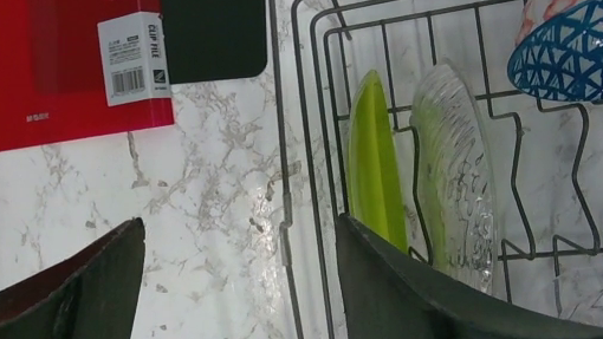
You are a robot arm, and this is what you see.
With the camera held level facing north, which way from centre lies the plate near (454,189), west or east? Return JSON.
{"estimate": "east"}
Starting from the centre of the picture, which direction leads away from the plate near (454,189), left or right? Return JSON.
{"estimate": "left"}
